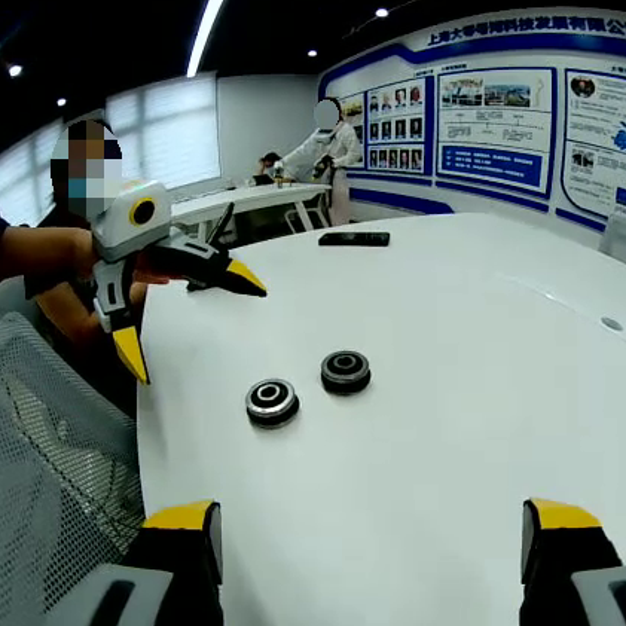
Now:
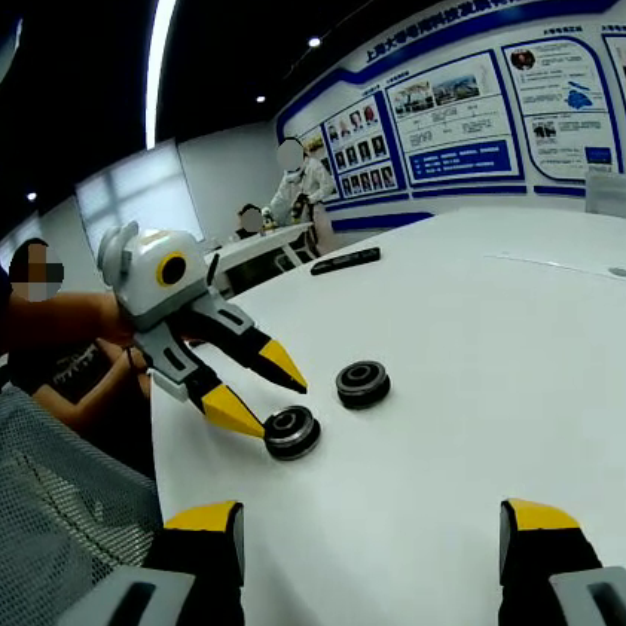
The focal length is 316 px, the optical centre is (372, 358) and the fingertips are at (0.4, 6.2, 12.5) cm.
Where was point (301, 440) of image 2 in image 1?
[281, 413]
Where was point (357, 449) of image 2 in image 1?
[333, 433]
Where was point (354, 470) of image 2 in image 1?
[324, 452]
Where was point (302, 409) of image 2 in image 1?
[285, 384]
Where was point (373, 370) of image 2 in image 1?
[358, 363]
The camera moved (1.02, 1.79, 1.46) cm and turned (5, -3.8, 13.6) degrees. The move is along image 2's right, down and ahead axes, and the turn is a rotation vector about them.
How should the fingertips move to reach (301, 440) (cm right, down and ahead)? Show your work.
Match in image 1: (281, 413)
Lens distortion: small
Without the rotation = (281, 413) rotated by (-5, 3.8, -13.6) degrees = (320, 458)
Shift in x = 320 - 301 = 19 px
Pixels from centre = 320 - 372 = -52 px
Depth = (focal length * move right - pixels from centre * move ahead) / shift = (316 * 1.02 - (-52) * 1.46) / 19 = (322.32 - (-75.92)) / 19 = 398.24 / 19 = 21.0 cm
Right of the camera ~ -4.8 cm
Down from the camera ~ 5.7 cm
Offset = (right, down, depth) - fingertips = (-4.8, 5.7, 21.0) - (0.4, 6.2, 12.5) = (-5.2, -0.5, 8.5) cm
Between the fingers? no
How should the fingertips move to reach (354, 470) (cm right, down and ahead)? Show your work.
Match in image 1: (324, 452)
Lens distortion: small
Without the rotation = (324, 452) rotated by (-5, 3.8, -13.6) degrees = (371, 489)
Shift in y = 489 - 470 = 19 px
Pixels from centre = 489 - 358 = 131 px
Depth = (focal length * move down - pixels from centre * move ahead) / shift = (316 * 1.79 - 131 * 1.46) / 19 = (565.64 - 191.26) / 19 = 374.38 / 19 = 19.7 cm
Right of the camera ~ -1.1 cm
Down from the camera ~ 7.4 cm
Offset = (right, down, depth) - fingertips = (-1.1, 7.4, 19.7) - (0.4, 6.2, 12.5) = (-1.5, 1.2, 7.2) cm
Between the fingers? no
